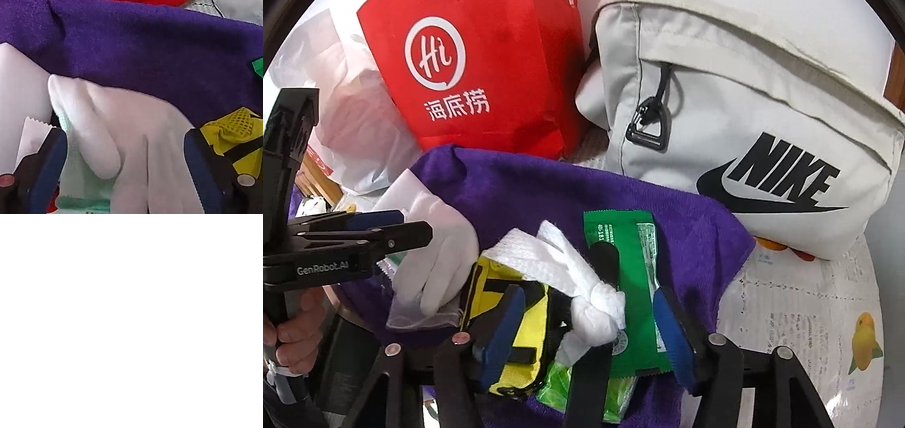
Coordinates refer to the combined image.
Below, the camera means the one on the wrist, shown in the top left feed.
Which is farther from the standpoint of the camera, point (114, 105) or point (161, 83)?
point (161, 83)

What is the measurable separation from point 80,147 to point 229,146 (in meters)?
0.107

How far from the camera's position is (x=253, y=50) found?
21.6 cm

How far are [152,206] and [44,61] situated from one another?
13.1 centimetres

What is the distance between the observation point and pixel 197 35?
0.665 feet

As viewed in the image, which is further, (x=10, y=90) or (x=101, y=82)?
(x=101, y=82)

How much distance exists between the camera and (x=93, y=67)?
0.189m

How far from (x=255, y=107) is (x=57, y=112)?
17.2cm

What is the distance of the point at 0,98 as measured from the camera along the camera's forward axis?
0.390ft

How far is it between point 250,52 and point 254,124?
87 millimetres

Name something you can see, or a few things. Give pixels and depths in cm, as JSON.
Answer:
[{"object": "purple towel", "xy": [149, 49], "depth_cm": 20.3}, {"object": "white glove", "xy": [129, 144], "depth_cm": 13.4}]

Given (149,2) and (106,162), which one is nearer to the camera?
(106,162)

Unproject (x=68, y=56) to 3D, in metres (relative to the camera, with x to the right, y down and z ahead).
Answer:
(-0.051, -0.040, 0.187)

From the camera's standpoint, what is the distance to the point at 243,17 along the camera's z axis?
0.716ft

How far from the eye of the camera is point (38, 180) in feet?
0.262

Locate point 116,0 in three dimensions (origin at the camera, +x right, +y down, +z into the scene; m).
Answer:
(-0.013, -0.089, 0.190)

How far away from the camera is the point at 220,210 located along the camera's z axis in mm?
74

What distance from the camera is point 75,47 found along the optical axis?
19.0 centimetres
